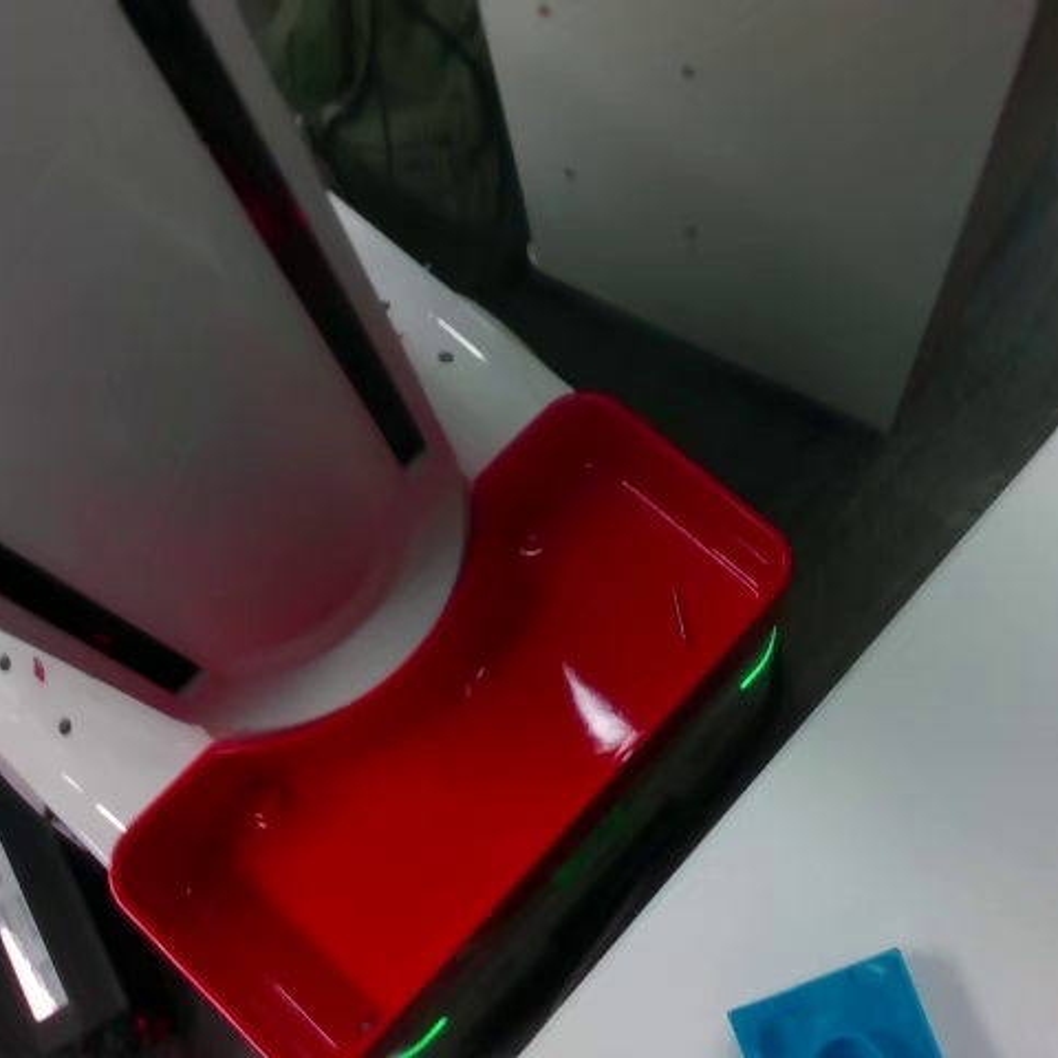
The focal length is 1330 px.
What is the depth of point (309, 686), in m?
0.66
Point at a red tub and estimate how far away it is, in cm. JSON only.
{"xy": [501, 728], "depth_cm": 74.2}
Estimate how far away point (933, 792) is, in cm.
24.4
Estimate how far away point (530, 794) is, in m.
0.73
